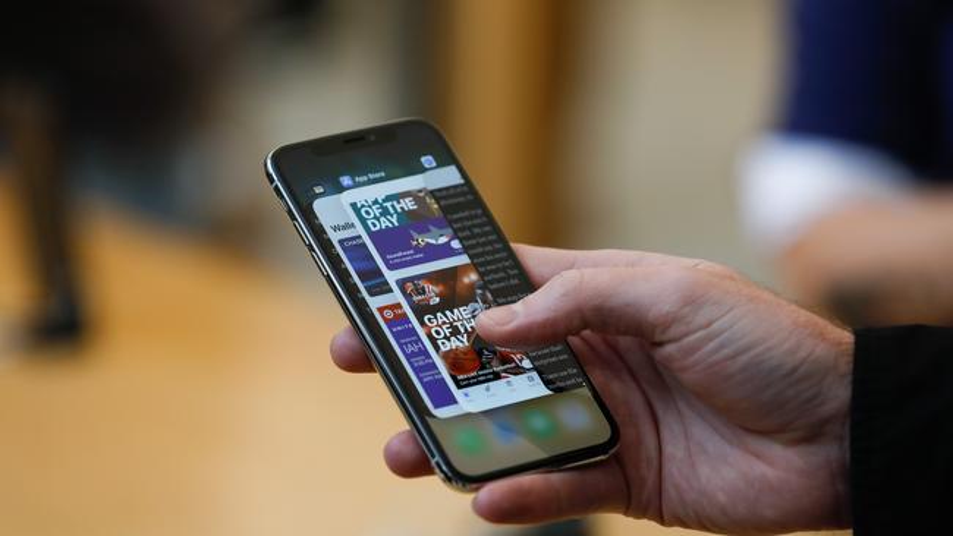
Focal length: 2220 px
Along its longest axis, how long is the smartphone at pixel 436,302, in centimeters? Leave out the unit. 14.4
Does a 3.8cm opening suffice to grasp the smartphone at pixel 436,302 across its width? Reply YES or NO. NO
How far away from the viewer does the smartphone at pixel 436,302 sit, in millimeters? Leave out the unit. 801
